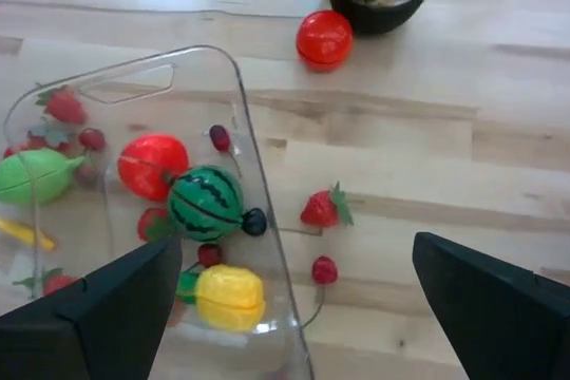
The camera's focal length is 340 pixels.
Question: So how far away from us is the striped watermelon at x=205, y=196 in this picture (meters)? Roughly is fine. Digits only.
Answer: 0.26

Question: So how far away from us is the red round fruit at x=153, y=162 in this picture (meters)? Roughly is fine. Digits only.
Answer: 0.28

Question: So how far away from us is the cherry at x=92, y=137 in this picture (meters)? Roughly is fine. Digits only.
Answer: 0.33

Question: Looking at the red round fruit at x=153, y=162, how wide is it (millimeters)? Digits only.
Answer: 44

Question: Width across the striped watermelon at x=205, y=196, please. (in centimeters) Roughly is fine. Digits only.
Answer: 6

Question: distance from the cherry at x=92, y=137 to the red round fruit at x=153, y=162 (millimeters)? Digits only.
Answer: 95

